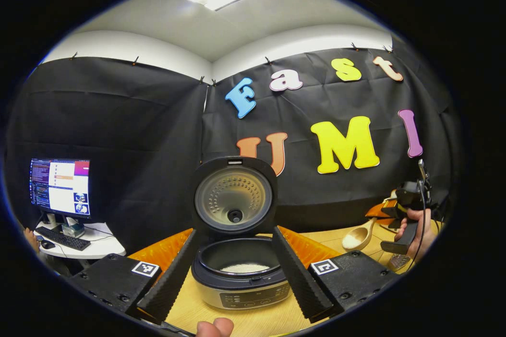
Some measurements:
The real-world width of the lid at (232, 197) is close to 8 inches.
